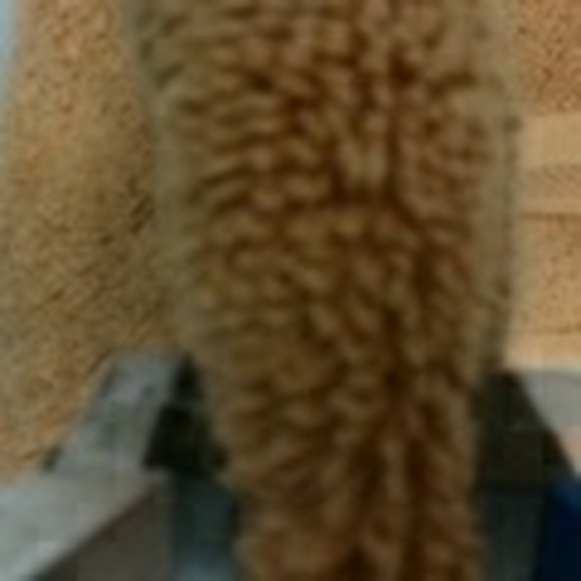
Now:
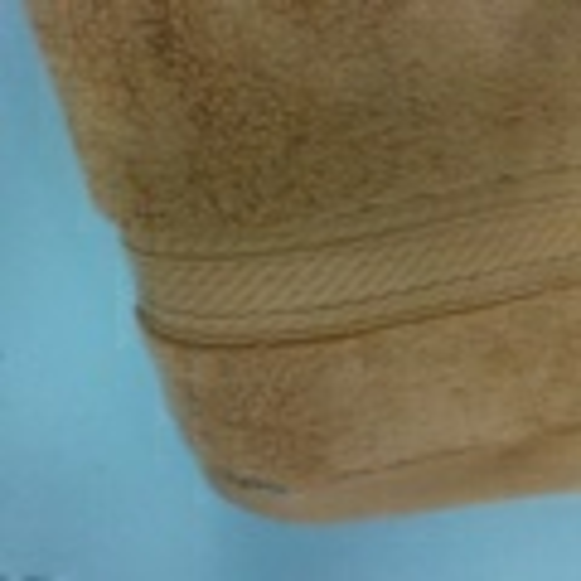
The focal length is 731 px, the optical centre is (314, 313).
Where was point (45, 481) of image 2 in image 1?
out of view
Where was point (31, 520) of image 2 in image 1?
out of view
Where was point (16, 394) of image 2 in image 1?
out of view
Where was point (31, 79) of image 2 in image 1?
out of view
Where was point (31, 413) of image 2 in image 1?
out of view
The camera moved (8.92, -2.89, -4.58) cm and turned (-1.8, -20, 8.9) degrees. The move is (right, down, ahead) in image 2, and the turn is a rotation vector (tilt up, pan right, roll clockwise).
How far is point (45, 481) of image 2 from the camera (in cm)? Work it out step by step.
In image 1: out of view, so can't triangulate
Depth ≈ 31.1 cm
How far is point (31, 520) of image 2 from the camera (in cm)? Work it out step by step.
In image 1: out of view, so can't triangulate
Depth ≈ 32.7 cm
